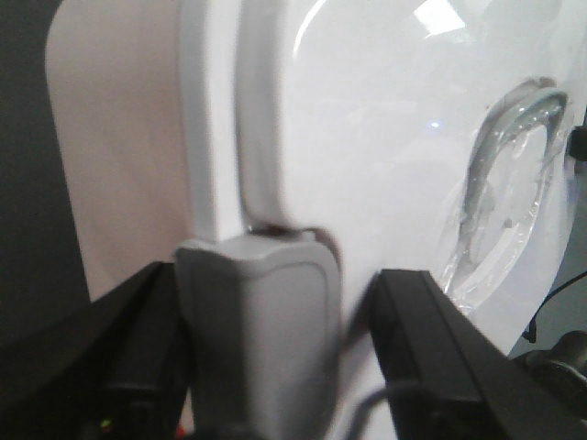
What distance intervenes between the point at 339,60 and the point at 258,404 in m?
0.071

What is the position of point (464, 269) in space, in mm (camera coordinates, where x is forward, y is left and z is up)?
(198, -80, -31)

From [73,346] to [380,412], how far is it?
0.112m

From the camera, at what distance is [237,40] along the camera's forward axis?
0.080m

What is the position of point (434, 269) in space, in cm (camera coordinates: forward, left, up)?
(15.7, -5.3, -2.4)

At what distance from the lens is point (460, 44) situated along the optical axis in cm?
12.0

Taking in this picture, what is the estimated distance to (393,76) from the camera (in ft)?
0.332

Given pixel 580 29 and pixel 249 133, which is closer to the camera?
pixel 249 133

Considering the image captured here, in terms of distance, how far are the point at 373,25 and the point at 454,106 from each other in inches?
1.88

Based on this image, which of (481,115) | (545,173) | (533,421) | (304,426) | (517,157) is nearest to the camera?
(533,421)

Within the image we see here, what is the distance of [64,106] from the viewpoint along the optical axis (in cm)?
11.8

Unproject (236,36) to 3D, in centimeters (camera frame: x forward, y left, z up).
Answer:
(8.0, 0.8, 2.9)

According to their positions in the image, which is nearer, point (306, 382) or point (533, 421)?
point (533, 421)

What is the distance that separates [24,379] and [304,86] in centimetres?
6.3

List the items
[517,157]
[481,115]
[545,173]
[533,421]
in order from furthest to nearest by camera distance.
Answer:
[545,173] > [517,157] > [481,115] > [533,421]

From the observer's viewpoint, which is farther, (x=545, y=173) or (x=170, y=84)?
(x=545, y=173)

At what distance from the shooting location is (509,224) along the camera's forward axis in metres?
0.220

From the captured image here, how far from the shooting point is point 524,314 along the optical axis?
335 mm

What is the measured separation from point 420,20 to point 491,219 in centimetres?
11.3

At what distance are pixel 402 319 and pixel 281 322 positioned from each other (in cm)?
2.4

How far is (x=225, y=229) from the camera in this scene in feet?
0.288

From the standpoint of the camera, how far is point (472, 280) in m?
0.223

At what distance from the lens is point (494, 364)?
0.074 m
